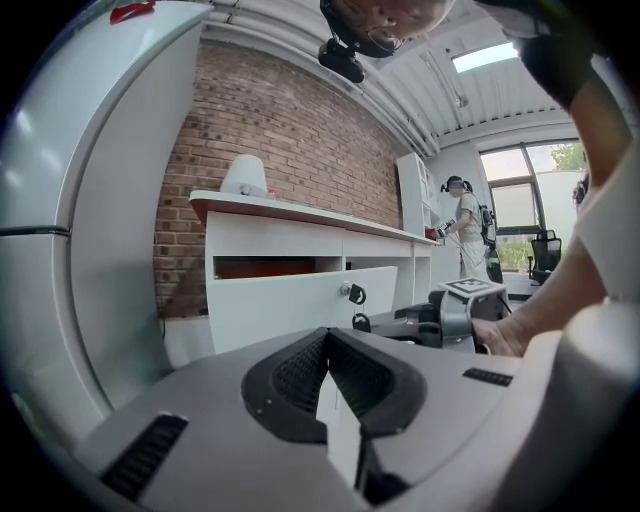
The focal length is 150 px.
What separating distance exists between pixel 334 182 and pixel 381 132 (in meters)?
1.331

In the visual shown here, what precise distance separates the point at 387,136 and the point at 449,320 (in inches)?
95.05

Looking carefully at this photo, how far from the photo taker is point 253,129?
0.720m

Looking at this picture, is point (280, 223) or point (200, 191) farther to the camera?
point (280, 223)

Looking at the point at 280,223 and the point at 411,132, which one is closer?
the point at 280,223

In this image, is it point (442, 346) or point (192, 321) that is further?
point (192, 321)

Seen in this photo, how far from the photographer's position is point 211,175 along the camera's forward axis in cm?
61.7

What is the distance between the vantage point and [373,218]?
1.371 meters

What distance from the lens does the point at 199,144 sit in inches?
21.97

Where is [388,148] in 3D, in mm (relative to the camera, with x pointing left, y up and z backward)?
(-885, 1393, -1638)

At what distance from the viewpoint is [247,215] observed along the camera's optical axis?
262 millimetres

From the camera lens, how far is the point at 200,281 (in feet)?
1.977

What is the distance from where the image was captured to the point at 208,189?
61.5 cm

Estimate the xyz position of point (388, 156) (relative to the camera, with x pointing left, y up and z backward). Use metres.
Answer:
(-0.855, 1.244, -1.616)

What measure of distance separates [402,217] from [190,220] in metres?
2.057

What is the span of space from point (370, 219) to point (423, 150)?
7.053 feet

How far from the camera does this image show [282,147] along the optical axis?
0.839m

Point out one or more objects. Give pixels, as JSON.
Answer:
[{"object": "person", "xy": [466, 235]}, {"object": "key", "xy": [353, 293]}]
